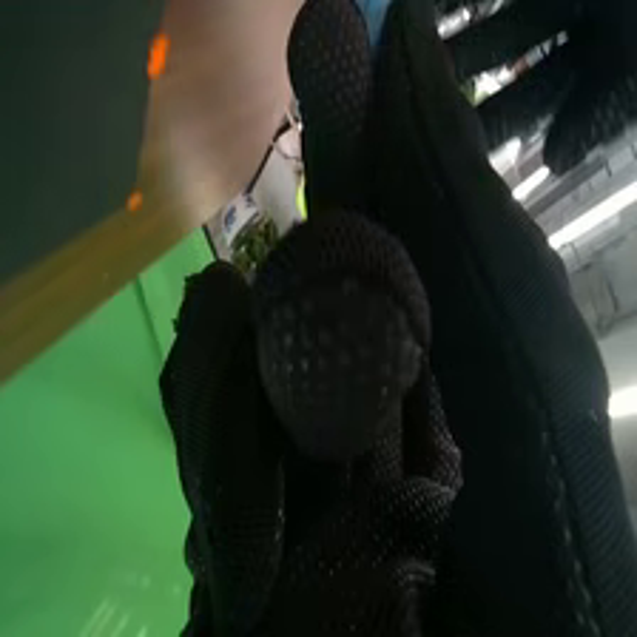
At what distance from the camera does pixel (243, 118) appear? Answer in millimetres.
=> ~373mm
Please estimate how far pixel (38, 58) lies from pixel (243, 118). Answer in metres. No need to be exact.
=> ~0.22m
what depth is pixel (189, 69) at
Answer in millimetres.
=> ~251mm
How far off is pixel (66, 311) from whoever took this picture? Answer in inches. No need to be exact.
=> ~13in
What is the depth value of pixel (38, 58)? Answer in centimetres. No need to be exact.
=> ~16cm
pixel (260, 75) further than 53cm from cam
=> nope
